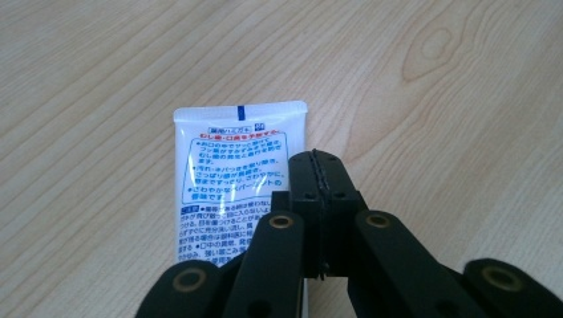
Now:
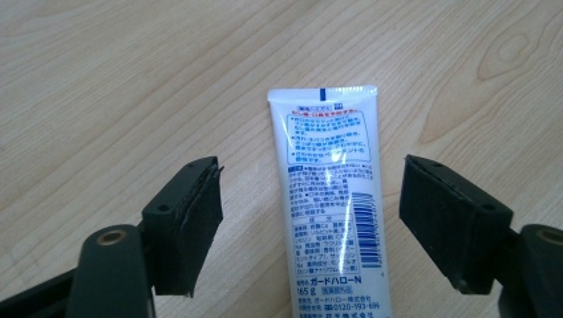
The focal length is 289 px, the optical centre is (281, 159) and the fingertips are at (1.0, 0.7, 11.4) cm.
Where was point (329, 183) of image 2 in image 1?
[229, 229]
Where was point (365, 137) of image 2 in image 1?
[285, 165]
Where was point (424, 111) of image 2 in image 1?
[346, 123]
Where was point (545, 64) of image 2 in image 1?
[471, 58]
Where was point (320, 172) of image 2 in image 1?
[221, 214]
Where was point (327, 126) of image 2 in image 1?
[241, 152]
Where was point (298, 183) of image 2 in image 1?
[189, 230]
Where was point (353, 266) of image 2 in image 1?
out of view
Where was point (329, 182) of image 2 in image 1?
[230, 227]
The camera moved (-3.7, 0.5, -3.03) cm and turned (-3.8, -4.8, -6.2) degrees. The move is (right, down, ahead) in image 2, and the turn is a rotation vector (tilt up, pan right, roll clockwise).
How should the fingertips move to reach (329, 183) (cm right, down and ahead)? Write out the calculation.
Match in image 1: (229, 229)
Lens distortion: small
Corrected for the turn = (229, 229) rotated by (3.8, 4.8, 6.2) degrees = (248, 204)
Shift in x = 248 - 329 = -81 px
Pixels from centre = 248 - 281 = -33 px
Depth = (focal length × move right - pixels from centre × move ahead) / shift = (289 × (-3.7) - (-33) × (-3.03)) / (-81) = (-1069.3 - 99.99) / (-81) = -1169.29 / (-81) = 14.4 cm
Right of the camera = (x - centre x) × depth / focal length = (329 - 281) × 14.4 / 289 = 2.4 cm
Down from the camera = (y - centre y) × depth / focal length = (183 - 159) × 14.4 / 289 = 1.2 cm
Offset = (right, down, depth) - fingertips = (2.4, 1.2, 14.4) - (1.0, 0.7, 11.4) = (1.4, 0.5, 3.0) cm
Between the fingers? no
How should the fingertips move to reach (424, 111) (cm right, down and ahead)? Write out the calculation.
Match in image 1: (346, 123)
Lens distortion: small
Corrected for the turn = (346, 123) rotated by (3.8, 4.8, 6.2) degrees = (377, 111)
Shift in x = 377 - 424 = -47 px
Pixels from centre = 377 - 281 = 96 px
Depth = (focal length × move right - pixels from centre × move ahead) / shift = (289 × (-3.7) - 96 × (-3.03)) / (-47) = (-1069.3 - (-290.88)) / (-47) = -778.42 / (-47) = 16.6 cm
Right of the camera = (x - centre x) × depth / focal length = (424 - 281) × 16.6 / 289 = 8.2 cm
Down from the camera = (y - centre y) × depth / focal length = (111 - 159) × 16.6 / 289 = -2.8 cm
Offset = (right, down, depth) - fingertips = (8.2, -2.8, 16.6) - (1.0, 0.7, 11.4) = (7.2, -3.5, 5.2) cm
Between the fingers? no
